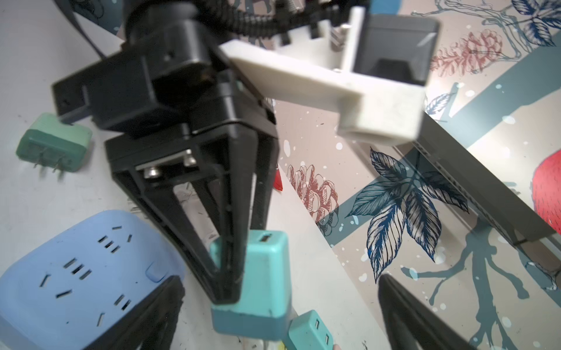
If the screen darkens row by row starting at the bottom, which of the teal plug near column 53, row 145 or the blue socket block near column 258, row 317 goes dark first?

the blue socket block

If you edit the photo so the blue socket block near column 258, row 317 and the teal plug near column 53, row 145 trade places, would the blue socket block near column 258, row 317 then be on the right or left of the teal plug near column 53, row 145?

left

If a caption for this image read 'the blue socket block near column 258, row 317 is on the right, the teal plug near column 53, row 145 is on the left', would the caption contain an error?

no

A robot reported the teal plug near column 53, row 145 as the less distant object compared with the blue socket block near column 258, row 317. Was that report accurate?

no

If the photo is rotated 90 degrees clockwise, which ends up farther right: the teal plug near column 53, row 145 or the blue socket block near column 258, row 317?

the teal plug

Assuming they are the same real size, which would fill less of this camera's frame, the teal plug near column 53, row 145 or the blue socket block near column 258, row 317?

the teal plug

